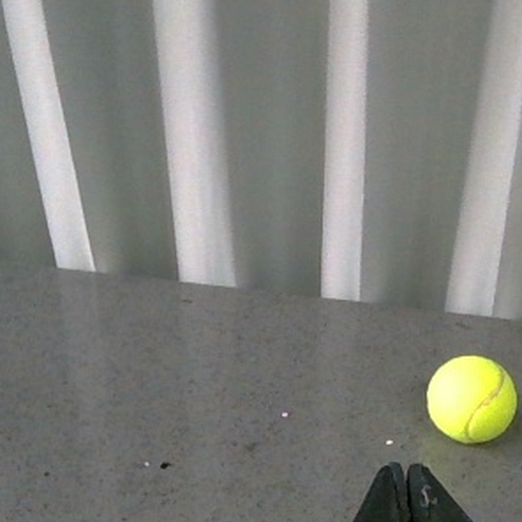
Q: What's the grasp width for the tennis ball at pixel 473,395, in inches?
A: Close to 2.6 in.
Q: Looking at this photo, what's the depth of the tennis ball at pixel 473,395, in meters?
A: The depth is 0.512 m.
